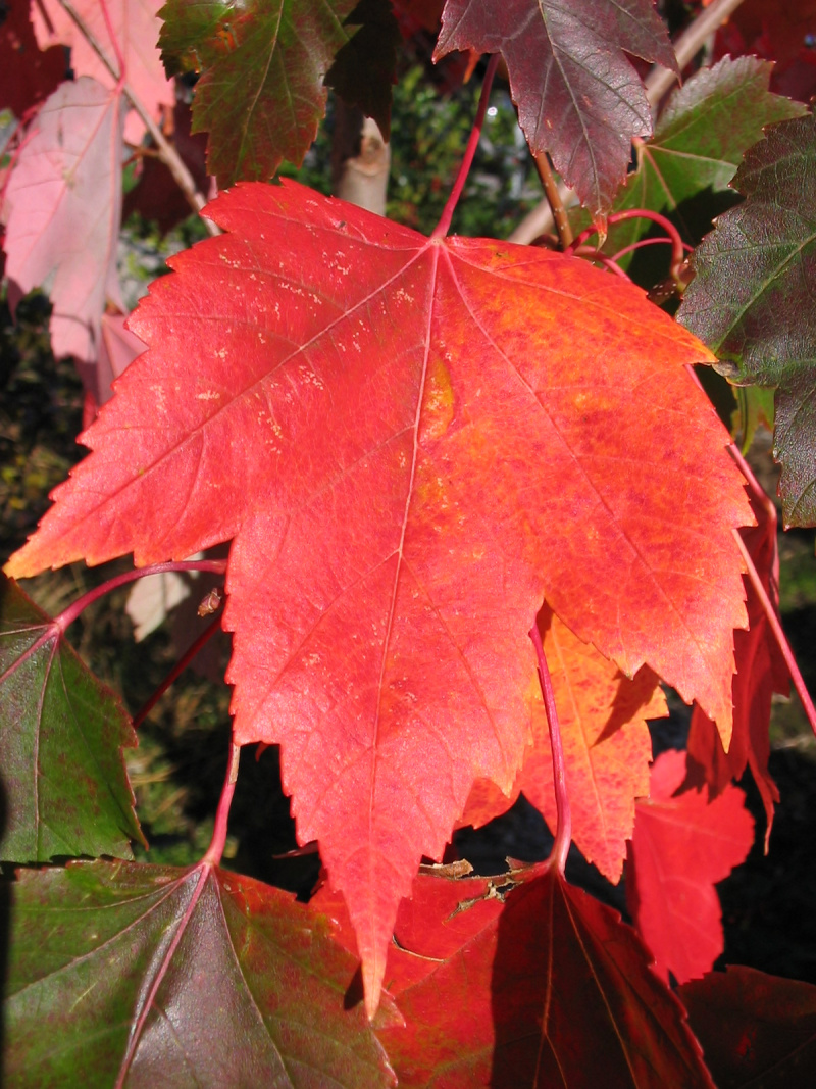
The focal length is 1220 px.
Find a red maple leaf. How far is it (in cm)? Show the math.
Location: (407, 503)
Endpoints: (192, 255), (727, 738)
Span in the image = √((727 − 192)² + (738 − 255)²) = 721 px
Real span ≈ 8.7 cm
Distance from the camera = focal length × real span / span in the image = 1220 × 8.7 / 721 = 14.7 cm
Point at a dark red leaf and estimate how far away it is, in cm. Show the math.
Location: (747, 682)
Endpoints: (766, 842), (769, 502)
Span in the image = √((769 − 766)² + (842 − 502)²) = 340 px
Real span ≈ 5.3 cm
Distance from the camera = focal length × real span / span in the image = 1220 × 5.3 / 340 = 19.0 cm
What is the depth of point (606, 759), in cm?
17.9
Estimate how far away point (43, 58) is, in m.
0.271
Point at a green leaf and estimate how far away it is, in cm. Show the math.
Location: (700, 148)
Endpoints: (615, 250), (767, 63)
Span in the image = √((767 − 615)² + (250 − 63)²) = 241 px
Real span ≈ 4.1 cm
Distance from the camera = focal length × real span / span in the image = 1220 × 4.1 / 241 = 20.8 cm
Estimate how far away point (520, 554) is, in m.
0.149
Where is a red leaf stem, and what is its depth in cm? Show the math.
Location: (556, 761)
Endpoints: (537, 624), (563, 875)
Span in the image = √((563 − 537)² + (875 − 624)²) = 252 px
Real span ≈ 3.3 cm
Distance from the camera = focal length × real span / span in the image = 1220 × 3.3 / 252 = 16.0 cm
